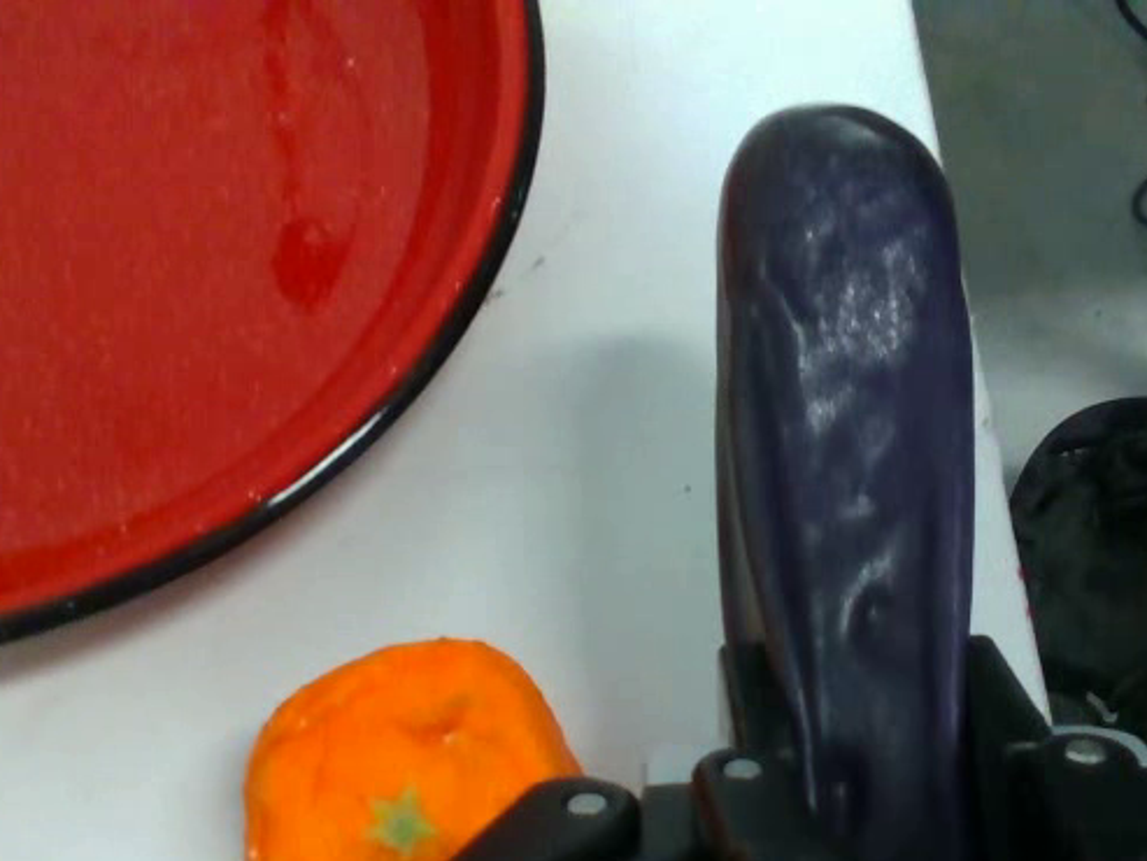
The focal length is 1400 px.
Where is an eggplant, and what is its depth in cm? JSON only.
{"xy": [845, 422], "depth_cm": 18.0}
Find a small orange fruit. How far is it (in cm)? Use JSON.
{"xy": [389, 803], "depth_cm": 20.0}
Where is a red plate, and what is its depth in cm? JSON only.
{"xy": [126, 280], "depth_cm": 28.3}
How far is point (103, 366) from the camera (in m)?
0.275
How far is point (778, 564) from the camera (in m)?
0.179
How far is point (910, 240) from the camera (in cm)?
18.7
